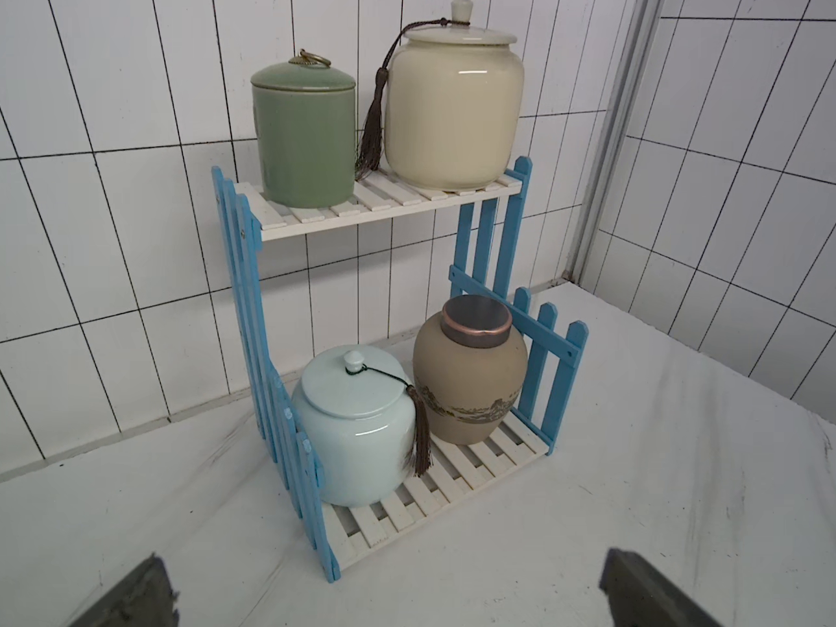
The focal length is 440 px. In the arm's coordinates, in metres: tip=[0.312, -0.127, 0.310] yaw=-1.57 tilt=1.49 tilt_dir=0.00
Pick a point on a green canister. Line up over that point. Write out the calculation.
Green canister: pixel (304, 91)
Spot straight below the gripper: below the picture
Offset right in the picture: about -0.050 m
Offset up in the picture: about 0.262 m
Picture right, in the arm's axes = (cos(yaw), sin(yaw)) = (cos(-1.57), sin(-1.57)) = (0.001, -1.000)
Picture up, in the arm's axes = (-sin(yaw), cos(yaw)) = (1.000, 0.001)
Move = offset right * picture right + offset up * picture up = -0.050 * (0.001, -1.000) + 0.262 * (1.000, 0.001) = (0.262, 0.050) m
Goal = tip + move = (0.312, -0.127) + (0.262, 0.050) = (0.574, -0.077) m
Distance to move = sqrt(0.262^2 + 0.050^2) = 0.267 m
Lined up before the move (within 0.02 m)? 0.267 >= 0.02, so no
